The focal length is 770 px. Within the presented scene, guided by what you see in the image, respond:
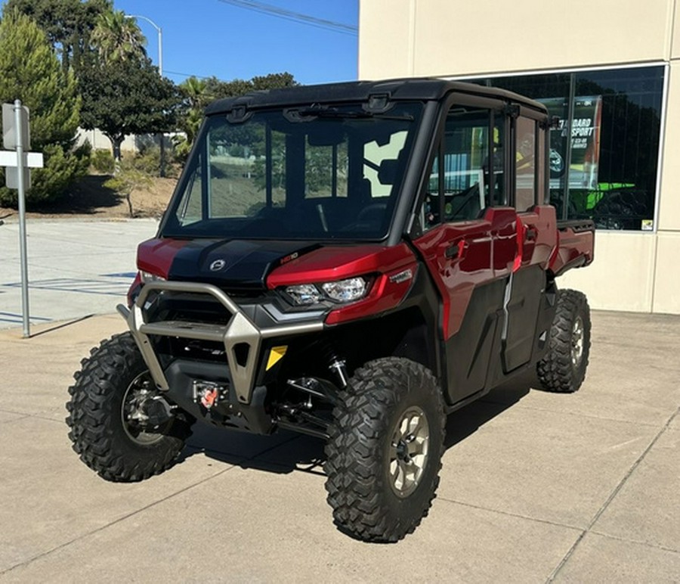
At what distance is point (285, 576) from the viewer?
3451 mm

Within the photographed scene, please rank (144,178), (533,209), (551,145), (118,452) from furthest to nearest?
(144,178) → (551,145) → (533,209) → (118,452)

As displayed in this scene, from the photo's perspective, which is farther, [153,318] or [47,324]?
[47,324]

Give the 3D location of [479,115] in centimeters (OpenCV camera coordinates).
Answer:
(81, -103, 450)

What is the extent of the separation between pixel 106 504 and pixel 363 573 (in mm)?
1592

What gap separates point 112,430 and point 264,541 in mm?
1089

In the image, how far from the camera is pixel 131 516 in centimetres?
410

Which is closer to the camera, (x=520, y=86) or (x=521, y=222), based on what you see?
(x=521, y=222)

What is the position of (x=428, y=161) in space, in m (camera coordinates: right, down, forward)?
(0.46, -0.67, 4.00)

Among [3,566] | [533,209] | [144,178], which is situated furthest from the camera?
[144,178]

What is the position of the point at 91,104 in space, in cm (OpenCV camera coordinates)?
(-1448, -1091, 4516)

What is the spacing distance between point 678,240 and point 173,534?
903 cm

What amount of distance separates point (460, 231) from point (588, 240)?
2933mm

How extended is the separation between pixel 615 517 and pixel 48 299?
10066mm

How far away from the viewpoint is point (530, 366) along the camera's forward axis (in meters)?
5.52

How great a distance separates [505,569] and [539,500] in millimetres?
865

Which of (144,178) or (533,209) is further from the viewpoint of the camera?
(144,178)

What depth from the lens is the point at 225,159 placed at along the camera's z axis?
4586mm

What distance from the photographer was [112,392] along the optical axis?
4215 millimetres

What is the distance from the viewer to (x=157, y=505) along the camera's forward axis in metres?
4.24

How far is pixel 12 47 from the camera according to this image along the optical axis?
33.4 meters

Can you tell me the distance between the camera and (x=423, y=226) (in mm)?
4035

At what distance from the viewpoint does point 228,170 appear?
4.56 meters
